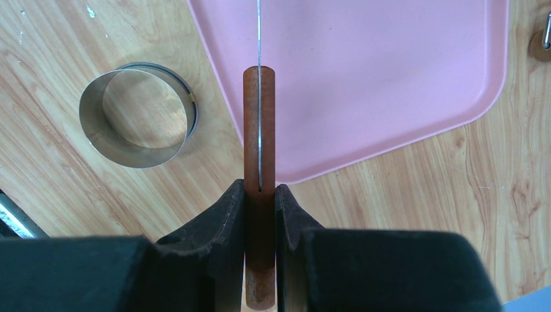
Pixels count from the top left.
The estimated depth of the spot at column 212, row 140 from the camera is 22.6 cm.
Measured from the camera, the spot at column 93, row 217 is 23.7 cm away.
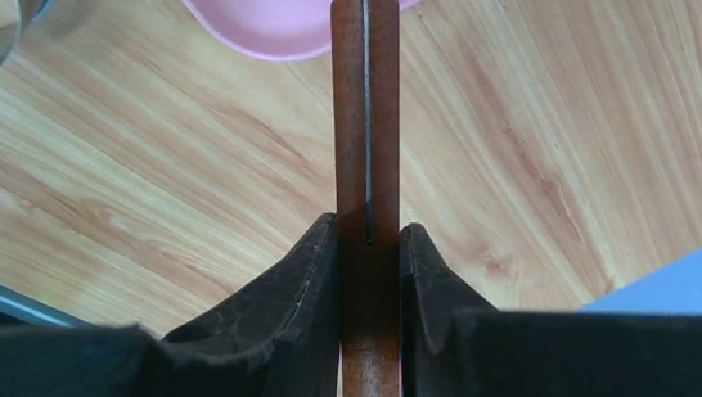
The estimated depth of the spot at column 463, row 144 from the camera is 27.5 cm.
Measured from the camera, the spot at column 464, row 76 is 24.6 cm away.
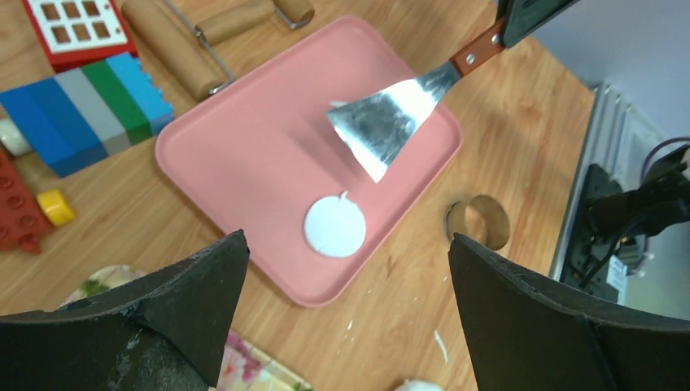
The estimated depth of the spot at column 660, row 301 from the camera is 53.4 cm.
Measured from the camera, the spot at column 478, row 327 is 11.5 cm away.
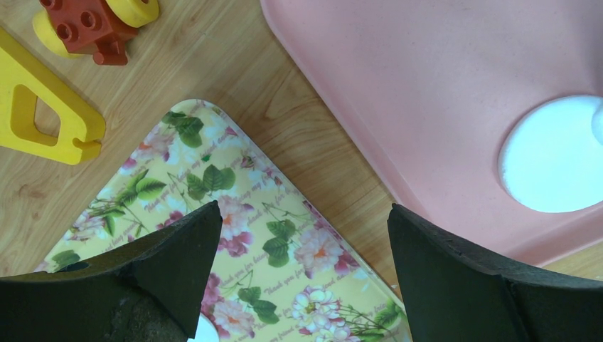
The estimated depth of the spot at column 155, row 251 from the camera is 8.6 cm.
Measured from the camera, the spot at column 183, row 189 is 20.6 cm away.
